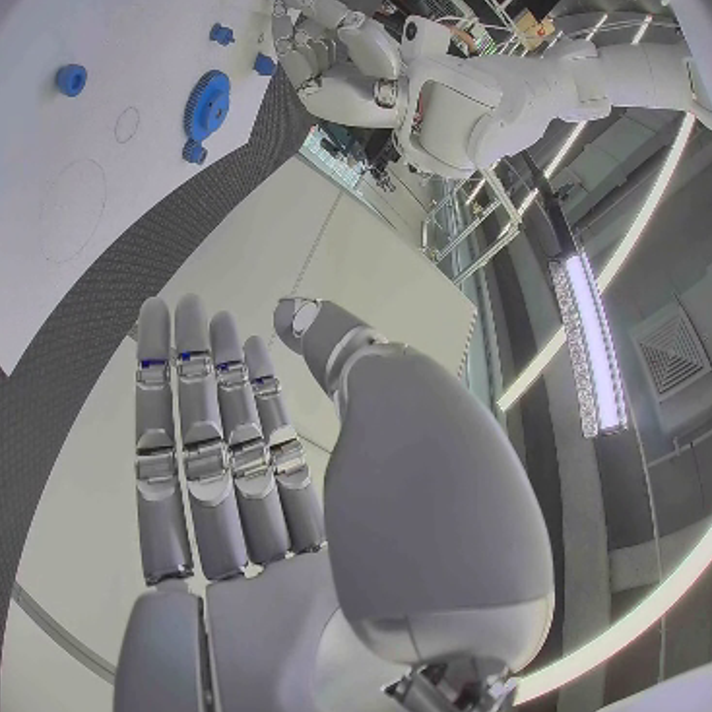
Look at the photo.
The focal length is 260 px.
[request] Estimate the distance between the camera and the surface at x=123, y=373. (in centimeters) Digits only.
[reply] 67.5
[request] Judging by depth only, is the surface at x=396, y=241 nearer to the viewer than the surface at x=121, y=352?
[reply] No.
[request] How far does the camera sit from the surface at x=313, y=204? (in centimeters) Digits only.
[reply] 128.4
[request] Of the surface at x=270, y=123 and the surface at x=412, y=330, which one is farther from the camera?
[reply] surface at x=412, y=330
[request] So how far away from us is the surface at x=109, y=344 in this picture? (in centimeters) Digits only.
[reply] 23.6
